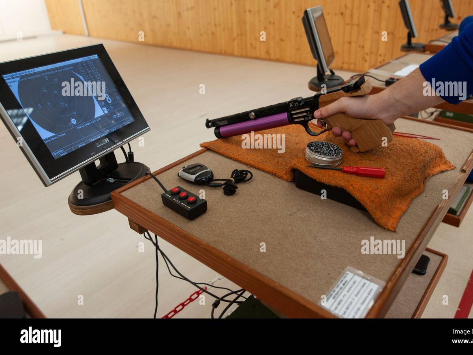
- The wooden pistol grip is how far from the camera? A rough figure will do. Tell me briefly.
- Somewhere near 33 in.
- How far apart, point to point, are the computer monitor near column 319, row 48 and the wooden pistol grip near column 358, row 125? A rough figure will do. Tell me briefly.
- Straight line: 31 in.
